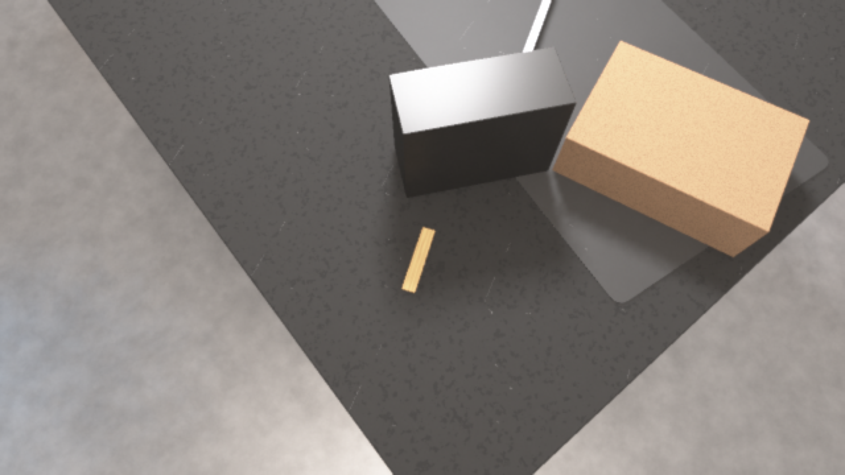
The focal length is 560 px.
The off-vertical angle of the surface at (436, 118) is 90°.
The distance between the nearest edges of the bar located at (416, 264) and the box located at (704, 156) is 185 mm.
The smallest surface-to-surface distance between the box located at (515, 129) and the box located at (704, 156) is 5 mm.
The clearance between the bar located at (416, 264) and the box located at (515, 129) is 47 mm.
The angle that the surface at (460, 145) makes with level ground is 90°.
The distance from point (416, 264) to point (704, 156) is 376 mm.
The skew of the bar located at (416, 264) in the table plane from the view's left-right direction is 73°.
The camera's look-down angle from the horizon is 67°.
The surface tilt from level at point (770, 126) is 0°.
